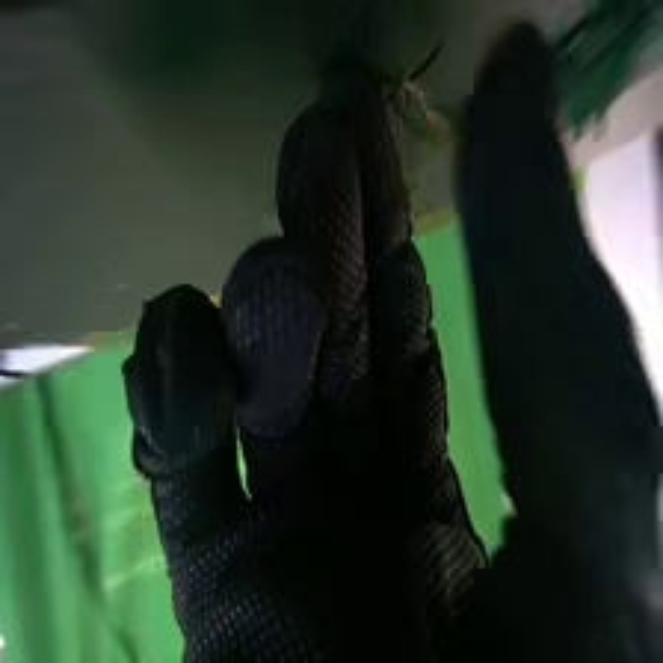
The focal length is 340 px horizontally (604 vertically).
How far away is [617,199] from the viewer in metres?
2.611

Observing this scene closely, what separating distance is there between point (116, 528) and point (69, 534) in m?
0.145

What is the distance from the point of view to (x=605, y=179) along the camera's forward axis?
257.3 centimetres

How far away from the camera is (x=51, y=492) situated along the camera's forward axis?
1.165 m

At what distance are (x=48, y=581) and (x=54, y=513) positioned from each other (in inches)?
5.08

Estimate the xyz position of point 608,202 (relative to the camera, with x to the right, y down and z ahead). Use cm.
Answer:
(212.6, -55.3, 257.5)

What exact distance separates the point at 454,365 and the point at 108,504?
1.420 metres

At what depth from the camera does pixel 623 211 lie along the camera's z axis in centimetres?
262.8

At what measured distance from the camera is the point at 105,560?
1.206 metres

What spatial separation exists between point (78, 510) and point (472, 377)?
159.8 centimetres

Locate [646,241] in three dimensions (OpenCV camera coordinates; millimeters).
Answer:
(2547, -404, 2708)

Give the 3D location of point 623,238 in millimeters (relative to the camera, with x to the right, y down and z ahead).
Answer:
(2274, -404, 2613)

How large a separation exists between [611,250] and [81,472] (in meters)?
3.402

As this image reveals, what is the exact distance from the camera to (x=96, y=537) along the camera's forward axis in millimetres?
1200

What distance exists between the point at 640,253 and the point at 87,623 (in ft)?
12.427

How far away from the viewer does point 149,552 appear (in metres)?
1.255

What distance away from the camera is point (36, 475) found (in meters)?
1.155

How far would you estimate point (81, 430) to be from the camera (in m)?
1.201
